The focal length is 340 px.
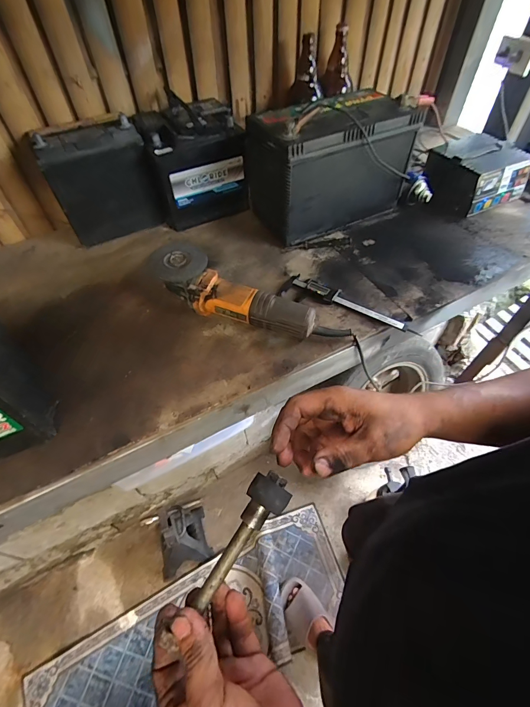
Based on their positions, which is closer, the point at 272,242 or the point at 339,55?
the point at 272,242

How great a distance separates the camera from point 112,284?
2.244 ft

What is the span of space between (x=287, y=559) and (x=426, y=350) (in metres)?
0.893

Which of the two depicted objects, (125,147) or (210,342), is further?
(125,147)

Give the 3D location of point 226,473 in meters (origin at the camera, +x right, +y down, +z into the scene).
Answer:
(-0.161, 0.501, 1.428)

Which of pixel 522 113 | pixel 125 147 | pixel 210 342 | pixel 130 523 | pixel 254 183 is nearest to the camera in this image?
pixel 210 342

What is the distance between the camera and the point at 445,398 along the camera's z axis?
32.7 centimetres

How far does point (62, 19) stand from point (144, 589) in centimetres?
154.7

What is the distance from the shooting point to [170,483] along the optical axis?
126.6 cm

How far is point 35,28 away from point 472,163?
2.948ft

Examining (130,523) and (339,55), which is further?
(130,523)

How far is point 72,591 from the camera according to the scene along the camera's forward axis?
48.48 inches

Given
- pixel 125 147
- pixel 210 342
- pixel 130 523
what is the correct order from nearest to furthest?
pixel 210 342
pixel 125 147
pixel 130 523

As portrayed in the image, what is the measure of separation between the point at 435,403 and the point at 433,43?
1225 mm

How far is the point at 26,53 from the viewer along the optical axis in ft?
2.029

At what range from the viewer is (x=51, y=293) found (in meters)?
0.681

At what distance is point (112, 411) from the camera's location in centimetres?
51.5

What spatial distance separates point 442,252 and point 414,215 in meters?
0.150

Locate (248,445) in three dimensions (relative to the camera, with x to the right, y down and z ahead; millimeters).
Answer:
(-63, 355, 1324)

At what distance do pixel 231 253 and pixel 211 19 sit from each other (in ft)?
1.542

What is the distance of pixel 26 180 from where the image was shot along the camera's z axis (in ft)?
2.434

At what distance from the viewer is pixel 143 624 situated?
3.756 ft

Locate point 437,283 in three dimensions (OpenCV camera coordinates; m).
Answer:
(0.331, -0.135, 0.659)
